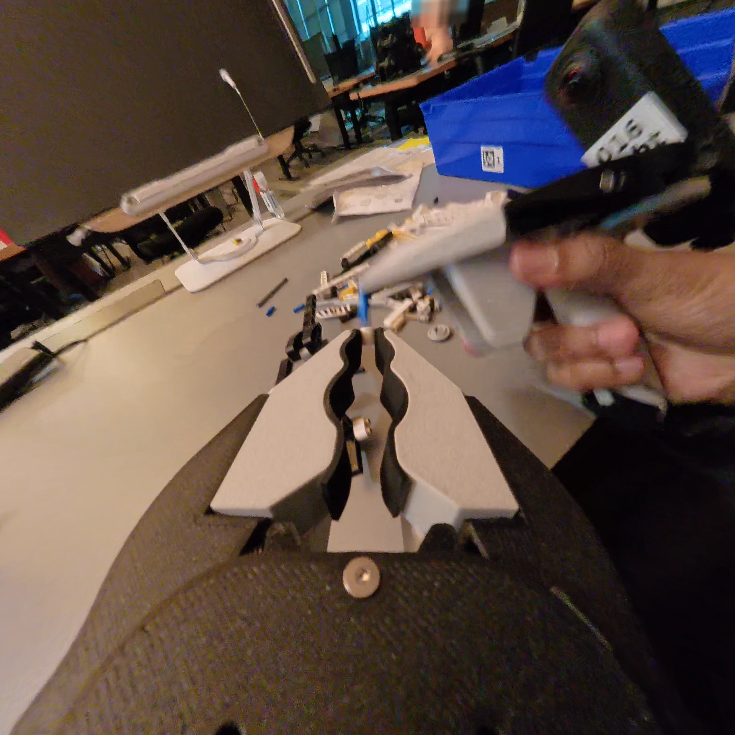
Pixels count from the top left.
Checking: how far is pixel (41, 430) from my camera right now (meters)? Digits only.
0.348
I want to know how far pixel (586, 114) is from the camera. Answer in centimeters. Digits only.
16.5
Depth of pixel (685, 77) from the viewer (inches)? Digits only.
5.4
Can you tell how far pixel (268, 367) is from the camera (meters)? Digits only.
0.307
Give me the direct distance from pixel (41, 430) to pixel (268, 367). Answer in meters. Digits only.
0.281
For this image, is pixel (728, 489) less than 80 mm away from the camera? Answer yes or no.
No.
